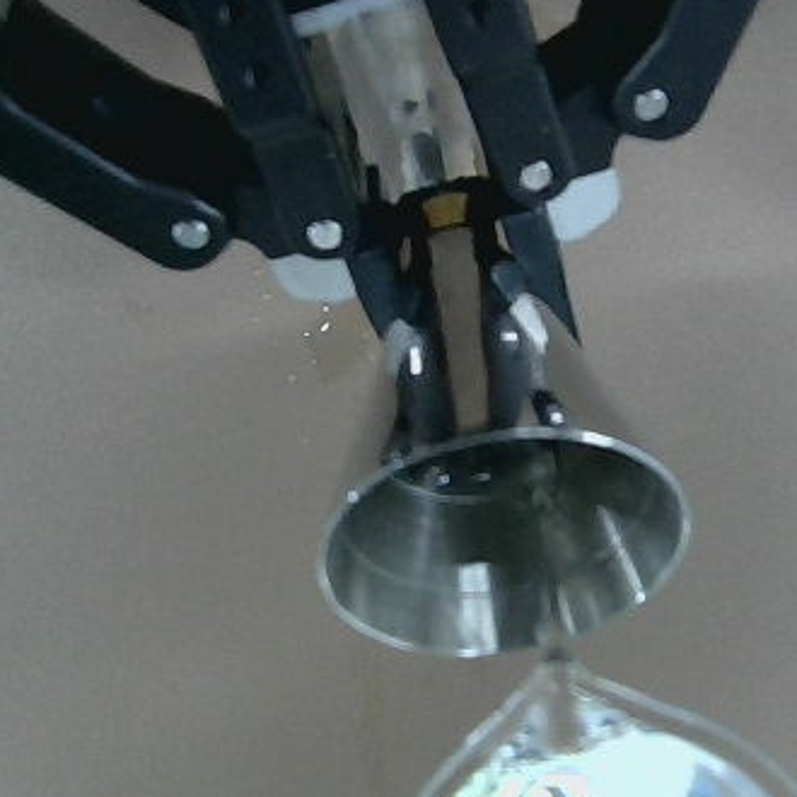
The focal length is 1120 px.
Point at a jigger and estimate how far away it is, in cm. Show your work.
Location: (503, 520)
Edge pixels: (472, 655), (566, 331)
Span in the image = √((566 − 472)² + (655 − 331)²) = 337 px
Actual span ≈ 5.0 cm
Distance = focal length × actual span ÷ span in the image = 1120 × 5.0 ÷ 337 = 16.6 cm
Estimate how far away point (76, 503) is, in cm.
34.8
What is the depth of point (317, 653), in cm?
37.2
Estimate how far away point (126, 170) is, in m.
0.136
